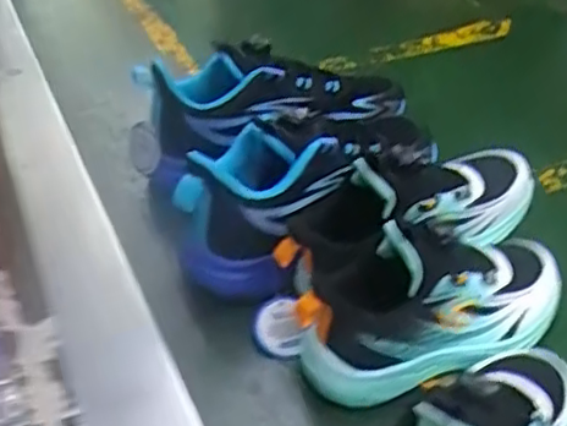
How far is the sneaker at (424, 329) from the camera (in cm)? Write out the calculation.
Edge pixels: (299, 354), (559, 267)
Physical size across the view ≈ 19.3 cm
Size in pixels = √((559 − 299)² + (354 − 267)²) = 274 px
Focal length ≈ 750 px
Distance from the camera = focal length × physical size ÷ size in pixels = 750 × 19.3 ÷ 274 = 52.8 cm
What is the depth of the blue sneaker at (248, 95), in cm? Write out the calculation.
Edge pixels: (149, 173), (401, 88)
Physical size across the view ≈ 26.1 cm
Size in pixels = √((401 − 149)² + (173 − 88)²) = 266 px
Distance from the camera = focal length × physical size ÷ size in pixels = 750 × 26.1 ÷ 266 = 73.6 cm
